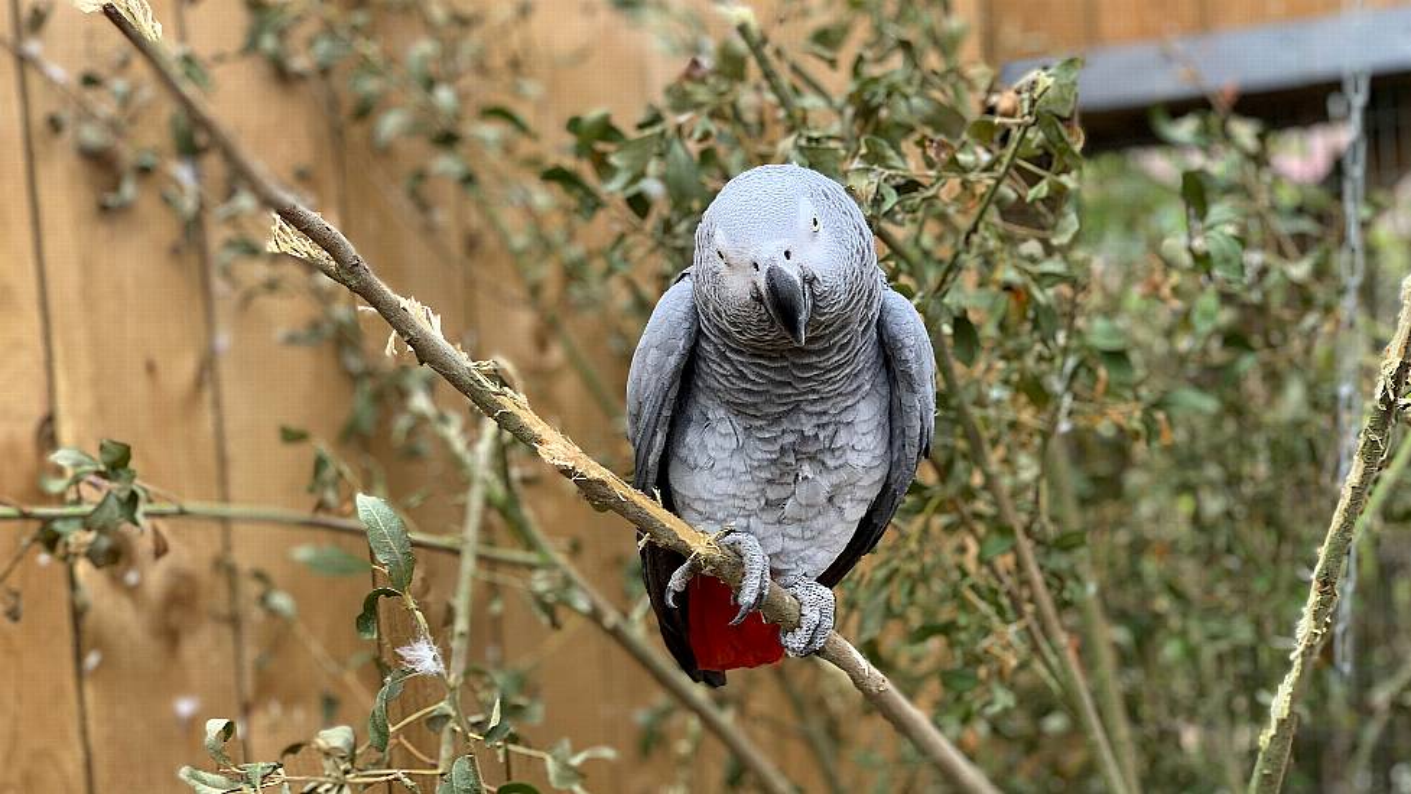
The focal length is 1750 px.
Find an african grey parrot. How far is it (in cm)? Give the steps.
Position in the image: (774, 412)
Edges: (718, 685), (805, 169)
Size in the image = sqrt((805 - 718)^2 + (685 - 169)^2) = 523 px
Actual size ≈ 28.0 cm
Depth = focal length * actual size / size in the image = 1750 * 28.0 / 523 = 93.7 cm
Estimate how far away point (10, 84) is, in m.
1.294
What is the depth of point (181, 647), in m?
1.391
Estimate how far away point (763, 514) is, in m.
0.960
